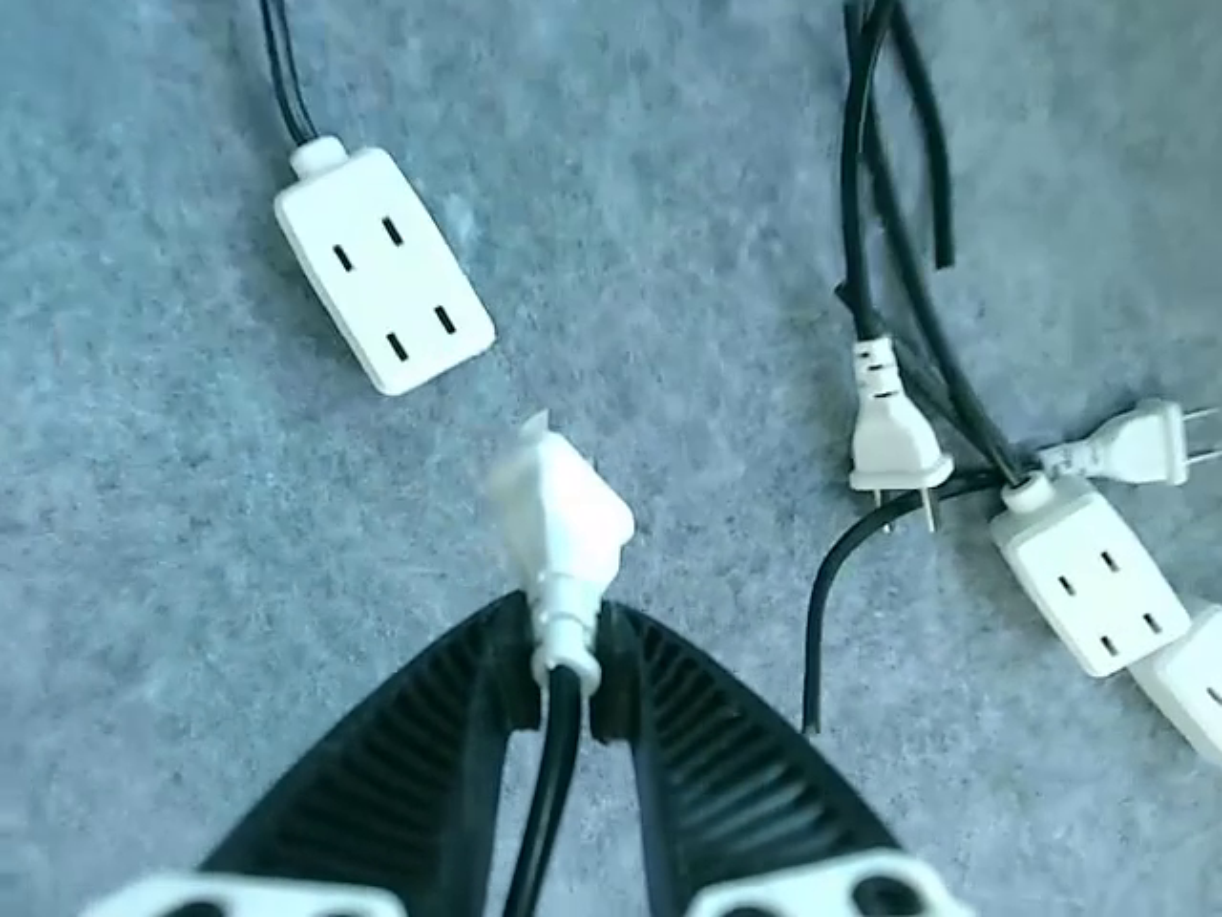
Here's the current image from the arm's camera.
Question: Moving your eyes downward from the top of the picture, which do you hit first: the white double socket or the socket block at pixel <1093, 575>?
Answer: The white double socket.

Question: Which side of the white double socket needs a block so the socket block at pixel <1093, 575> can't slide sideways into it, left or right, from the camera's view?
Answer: Right.

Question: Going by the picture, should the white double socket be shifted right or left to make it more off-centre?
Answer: Left.

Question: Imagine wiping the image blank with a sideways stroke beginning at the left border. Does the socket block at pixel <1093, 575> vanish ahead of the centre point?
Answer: No.

